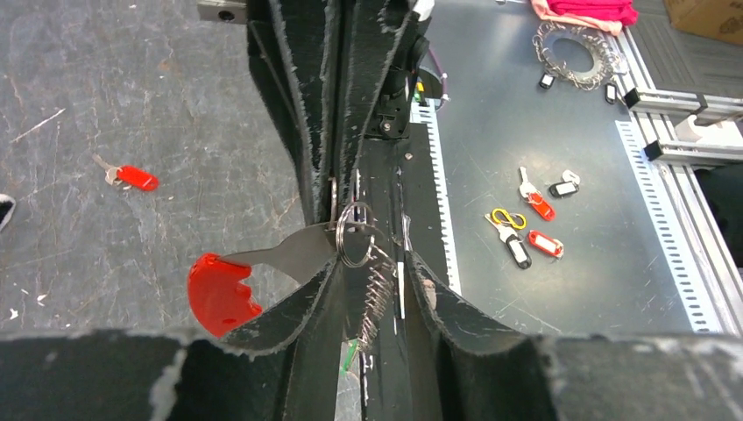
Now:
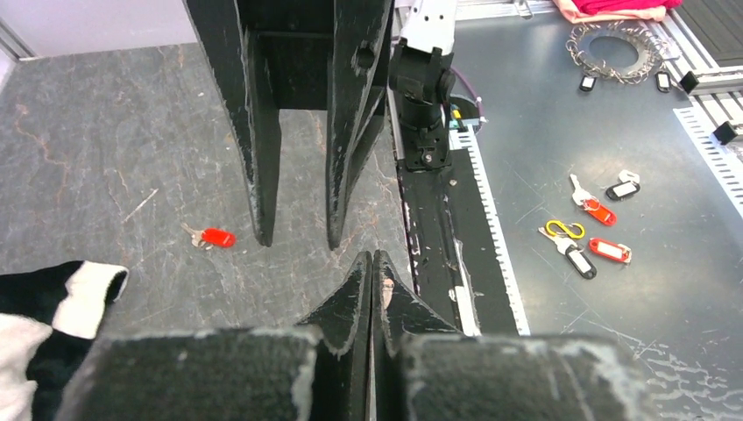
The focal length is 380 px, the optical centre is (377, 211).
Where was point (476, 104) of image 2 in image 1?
[440, 81]
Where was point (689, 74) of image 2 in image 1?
[633, 90]
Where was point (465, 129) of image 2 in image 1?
[427, 104]
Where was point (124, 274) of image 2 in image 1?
[9, 206]
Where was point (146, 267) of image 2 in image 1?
[41, 200]
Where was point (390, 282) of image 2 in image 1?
moved
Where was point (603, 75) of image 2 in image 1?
[561, 76]
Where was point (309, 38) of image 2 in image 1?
moved
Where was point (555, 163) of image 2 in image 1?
[508, 153]
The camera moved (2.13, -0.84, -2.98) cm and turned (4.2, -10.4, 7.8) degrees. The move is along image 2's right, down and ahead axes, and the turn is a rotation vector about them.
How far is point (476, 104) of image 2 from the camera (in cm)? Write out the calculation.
Match in image 1: (440, 81)
Lens distortion: small
With the camera's turn undone = (440, 81) rotated by (-4.2, 10.4, -7.8) degrees = (494, 94)
Parallax in x = 494 - 476 = 18 px
Pixels from centre = 494 - 377 = 117 px
Depth = (focal length * move right - pixels from centre * move ahead) / parallax = (380 * 2.13 - 117 * (-2.98)) / 18 = (809.4 - (-348.66)) / 18 = 1158.06 / 18 = 64.3 cm
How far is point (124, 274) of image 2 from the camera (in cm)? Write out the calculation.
Match in image 1: (9, 206)
Lens distortion: small
With the camera's turn undone = (9, 206) rotated by (-4.2, 10.4, -7.8) degrees = (126, 272)
Parallax in x = 126 - 124 = 2 px, too small to triangulate
Estimated depth ≈ 49.7 cm
